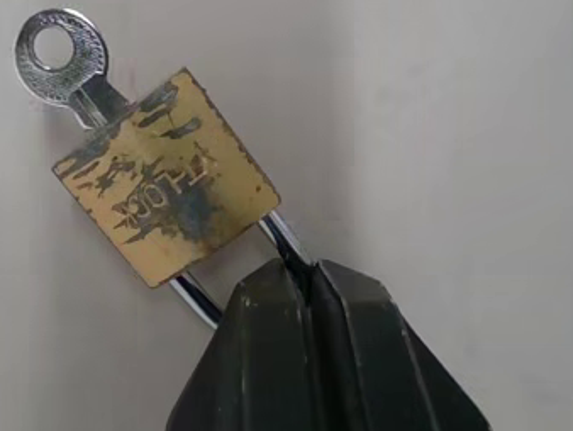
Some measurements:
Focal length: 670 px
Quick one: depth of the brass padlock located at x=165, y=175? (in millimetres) Around 95 millimetres.
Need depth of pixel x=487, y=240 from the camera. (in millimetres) Somewhere near 111 millimetres.
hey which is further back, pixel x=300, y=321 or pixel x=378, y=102 That's pixel x=378, y=102.
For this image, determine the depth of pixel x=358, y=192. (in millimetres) Somewhere near 111 millimetres.
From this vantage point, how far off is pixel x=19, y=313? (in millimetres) 98 millimetres.
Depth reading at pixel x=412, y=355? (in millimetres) Approximately 73 millimetres.
